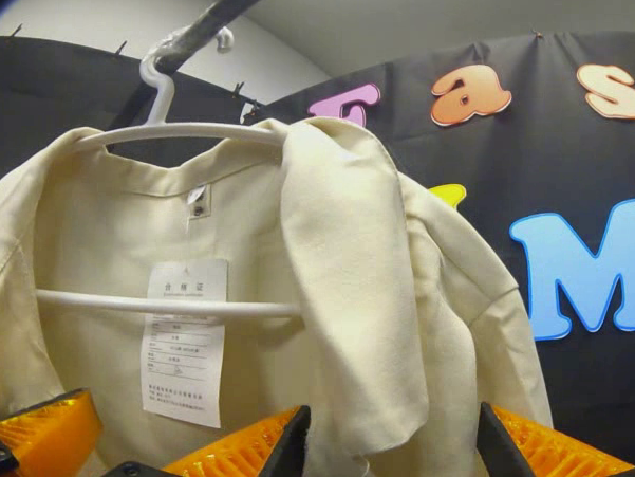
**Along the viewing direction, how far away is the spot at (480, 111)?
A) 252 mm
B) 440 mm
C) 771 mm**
C

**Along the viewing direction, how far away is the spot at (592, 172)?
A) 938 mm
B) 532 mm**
B

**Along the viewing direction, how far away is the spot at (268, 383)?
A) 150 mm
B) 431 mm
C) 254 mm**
A

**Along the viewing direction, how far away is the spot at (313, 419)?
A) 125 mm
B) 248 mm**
A

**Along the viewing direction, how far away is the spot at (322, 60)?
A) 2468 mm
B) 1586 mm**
A

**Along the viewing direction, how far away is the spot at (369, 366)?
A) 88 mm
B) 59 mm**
A

